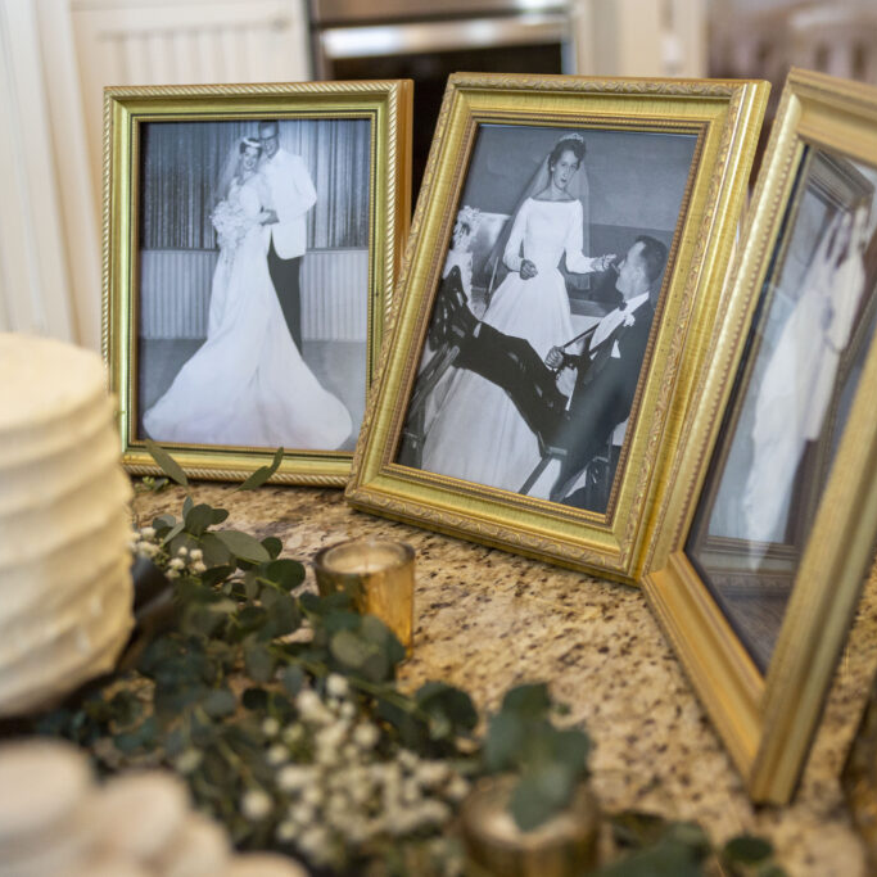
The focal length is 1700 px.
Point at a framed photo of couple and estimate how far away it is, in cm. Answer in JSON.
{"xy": [810, 401], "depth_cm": 72.6}
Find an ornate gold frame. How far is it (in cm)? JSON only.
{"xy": [869, 428], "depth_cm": 64.7}
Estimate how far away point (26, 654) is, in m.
0.660
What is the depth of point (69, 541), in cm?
66.3
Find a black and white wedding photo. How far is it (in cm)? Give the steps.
Location: (799, 387)
Opposite edges: (736, 627), (858, 166)
Span in pixels = √((858 - 736)² + (627 - 166)²) = 477 px
True span ≈ 20.7 cm
Distance = focal length · true span / span in pixels = 1700 · 20.7 / 477 = 73.8 cm
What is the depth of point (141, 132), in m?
1.044
